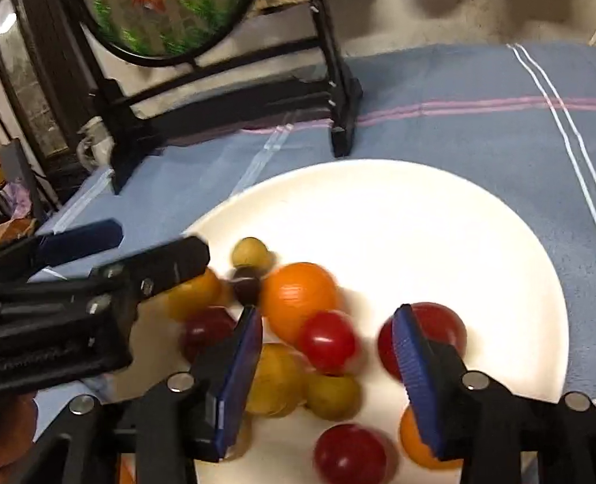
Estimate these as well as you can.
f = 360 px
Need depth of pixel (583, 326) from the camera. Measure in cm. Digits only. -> 13.5
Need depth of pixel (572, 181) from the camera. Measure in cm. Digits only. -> 19.5
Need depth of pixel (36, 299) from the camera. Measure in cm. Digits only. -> 8.3
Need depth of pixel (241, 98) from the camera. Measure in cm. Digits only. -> 40.2
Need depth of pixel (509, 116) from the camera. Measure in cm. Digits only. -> 26.7
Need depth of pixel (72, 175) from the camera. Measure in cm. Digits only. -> 145.2
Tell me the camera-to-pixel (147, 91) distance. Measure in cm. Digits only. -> 42.4
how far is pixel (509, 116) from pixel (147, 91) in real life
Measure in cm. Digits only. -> 43.9
